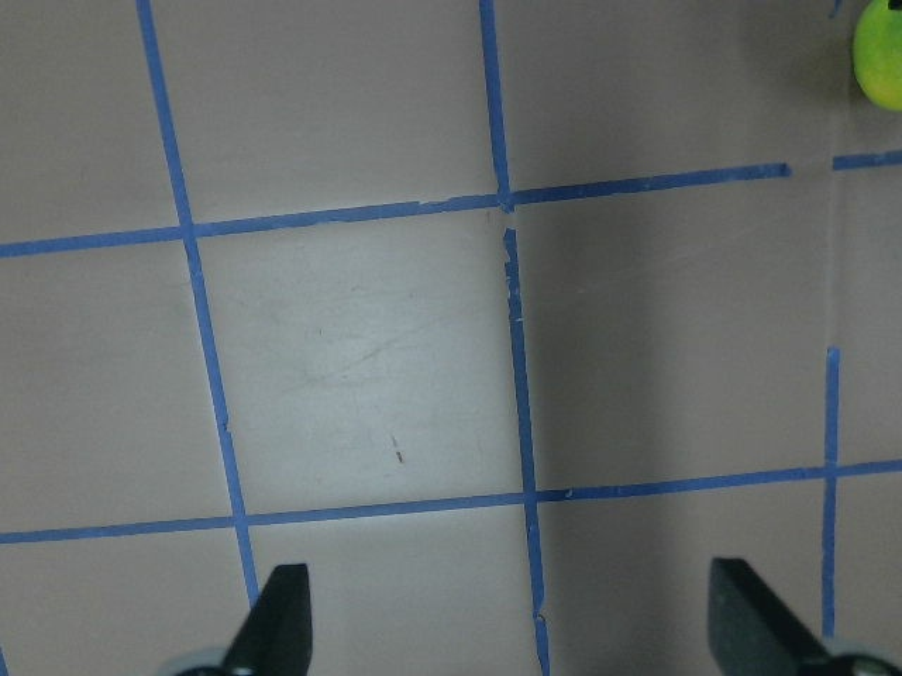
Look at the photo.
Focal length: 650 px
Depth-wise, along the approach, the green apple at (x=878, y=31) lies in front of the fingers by 0.271 meters.
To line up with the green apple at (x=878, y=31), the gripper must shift right.
